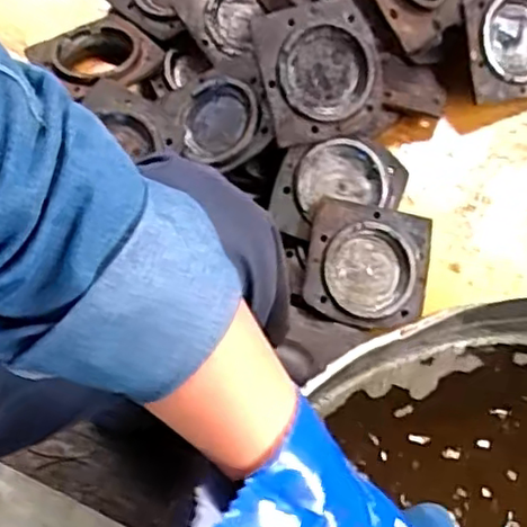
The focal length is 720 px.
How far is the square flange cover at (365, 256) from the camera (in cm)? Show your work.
Edges: (305, 256), (427, 277)
Physical size ~ 14.5 cm
Size in pixels = sqrt((427 - 305)**2 + (277 - 256)**2) = 124 px
Depth = focal length * physical size / size in pixels = 720 * 14.5 / 124 = 84.2 cm
